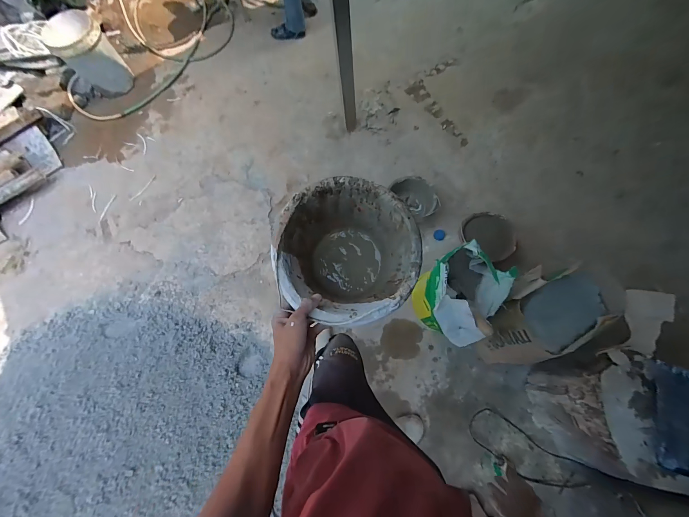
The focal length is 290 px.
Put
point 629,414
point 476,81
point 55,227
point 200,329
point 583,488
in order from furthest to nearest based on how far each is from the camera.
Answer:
point 476,81 > point 55,227 > point 200,329 > point 583,488 > point 629,414

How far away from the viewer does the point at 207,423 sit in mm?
1142

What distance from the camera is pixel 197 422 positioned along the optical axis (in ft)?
3.718

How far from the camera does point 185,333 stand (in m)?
1.397

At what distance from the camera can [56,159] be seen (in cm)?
170.1

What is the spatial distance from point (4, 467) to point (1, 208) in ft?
4.530

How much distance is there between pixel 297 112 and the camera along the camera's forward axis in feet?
5.874

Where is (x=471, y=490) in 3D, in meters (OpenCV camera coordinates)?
(0.499, 0.910, 1.143)

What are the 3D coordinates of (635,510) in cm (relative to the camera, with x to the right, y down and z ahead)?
(74.1, 64.2, 74.3)

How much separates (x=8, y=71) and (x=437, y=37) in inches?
104.91

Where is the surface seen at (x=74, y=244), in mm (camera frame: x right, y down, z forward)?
(-1474, -75, 1592)

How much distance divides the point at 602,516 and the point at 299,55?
2667 millimetres

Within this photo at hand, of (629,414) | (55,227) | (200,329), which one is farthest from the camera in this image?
(55,227)

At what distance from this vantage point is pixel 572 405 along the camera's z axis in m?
1.010

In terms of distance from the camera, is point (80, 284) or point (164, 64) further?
point (164, 64)

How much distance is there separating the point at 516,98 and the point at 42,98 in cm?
282.2

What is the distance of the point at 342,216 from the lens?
0.604 metres

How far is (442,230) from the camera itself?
1511 mm

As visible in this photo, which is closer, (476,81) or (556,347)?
(556,347)

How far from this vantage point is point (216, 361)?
1.319 metres

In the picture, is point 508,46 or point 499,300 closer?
point 499,300

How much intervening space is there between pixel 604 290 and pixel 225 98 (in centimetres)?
214.2

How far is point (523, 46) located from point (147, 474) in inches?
105.26
